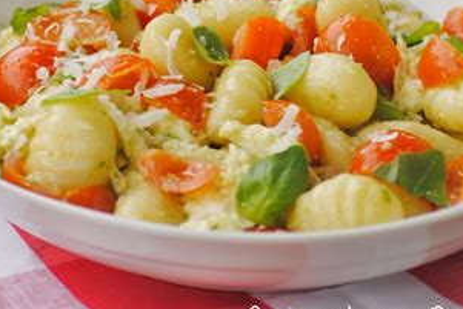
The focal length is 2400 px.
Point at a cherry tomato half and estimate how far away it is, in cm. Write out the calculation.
Pixel: (362, 46)
Opposite edges: (328, 25), (396, 66)
Apparent size = sqrt((396 - 328)^2 + (66 - 25)^2) = 79 px
Physical size ≈ 2.1 cm
Distance from the camera = focal length * physical size / apparent size = 2400 * 2.1 / 79 = 63.8 cm
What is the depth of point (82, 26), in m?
0.652
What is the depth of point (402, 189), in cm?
59.7
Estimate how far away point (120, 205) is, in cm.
59.7
